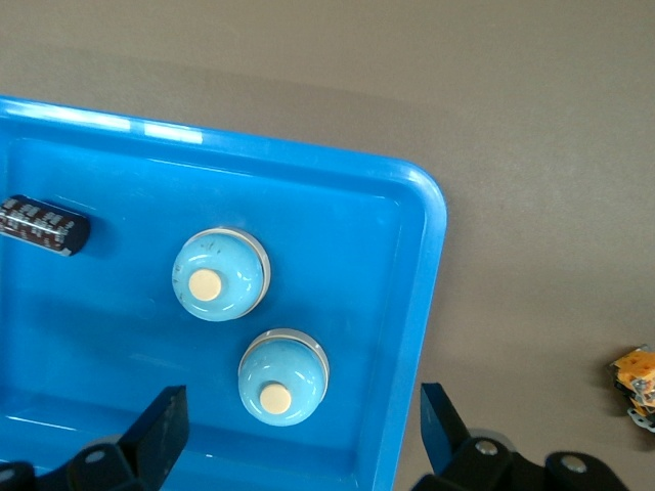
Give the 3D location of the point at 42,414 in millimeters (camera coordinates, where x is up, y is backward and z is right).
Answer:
(-131, -306, -224)

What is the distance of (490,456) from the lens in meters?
0.100

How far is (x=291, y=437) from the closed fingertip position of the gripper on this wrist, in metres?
0.160

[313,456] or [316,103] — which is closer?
[316,103]

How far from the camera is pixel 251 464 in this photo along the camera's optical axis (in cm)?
29.7

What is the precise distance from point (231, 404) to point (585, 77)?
0.335m

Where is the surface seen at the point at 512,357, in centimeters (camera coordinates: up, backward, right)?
(-7.9, -28.2, 13.0)

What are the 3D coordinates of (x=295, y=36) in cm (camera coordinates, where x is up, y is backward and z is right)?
(14.0, -26.2, -2.3)

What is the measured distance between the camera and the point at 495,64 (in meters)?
0.257

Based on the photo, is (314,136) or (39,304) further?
(39,304)

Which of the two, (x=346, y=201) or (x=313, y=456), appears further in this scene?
(x=313, y=456)

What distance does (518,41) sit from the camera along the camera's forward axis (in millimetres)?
255

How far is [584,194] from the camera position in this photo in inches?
10.43

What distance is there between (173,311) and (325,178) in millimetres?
148

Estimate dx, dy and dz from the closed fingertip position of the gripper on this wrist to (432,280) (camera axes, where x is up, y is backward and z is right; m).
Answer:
(0.039, -0.083, 0.075)

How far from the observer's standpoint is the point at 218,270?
0.243 metres

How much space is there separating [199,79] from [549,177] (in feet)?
0.808

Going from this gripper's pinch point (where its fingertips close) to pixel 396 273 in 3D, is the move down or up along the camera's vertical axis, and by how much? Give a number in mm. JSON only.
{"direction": "up", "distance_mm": 42}

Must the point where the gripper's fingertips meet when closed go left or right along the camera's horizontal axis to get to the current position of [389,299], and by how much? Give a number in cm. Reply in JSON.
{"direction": "right", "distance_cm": 5.2}

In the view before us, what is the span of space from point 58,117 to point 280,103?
13.9 cm

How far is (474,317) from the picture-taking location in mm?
280

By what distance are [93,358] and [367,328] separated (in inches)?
8.20

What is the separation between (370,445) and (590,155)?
24.7 centimetres

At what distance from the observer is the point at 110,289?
28.9cm

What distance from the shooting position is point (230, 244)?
250 mm
